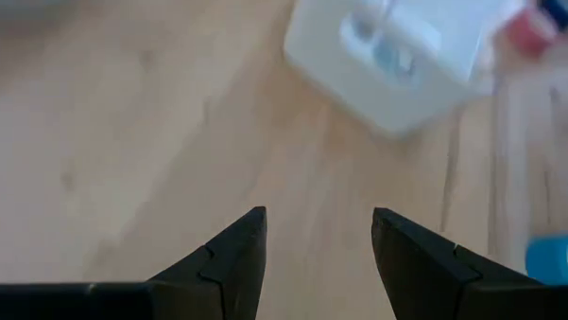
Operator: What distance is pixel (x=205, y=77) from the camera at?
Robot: 8.4 inches
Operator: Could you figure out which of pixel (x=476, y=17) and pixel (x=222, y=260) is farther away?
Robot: Pixel (x=476, y=17)
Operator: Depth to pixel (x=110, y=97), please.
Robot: 7.3 inches
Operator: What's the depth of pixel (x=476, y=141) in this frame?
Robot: 11.2 inches
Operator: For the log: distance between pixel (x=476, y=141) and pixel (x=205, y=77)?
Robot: 9.9 inches
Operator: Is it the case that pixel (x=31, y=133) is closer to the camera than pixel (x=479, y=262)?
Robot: No
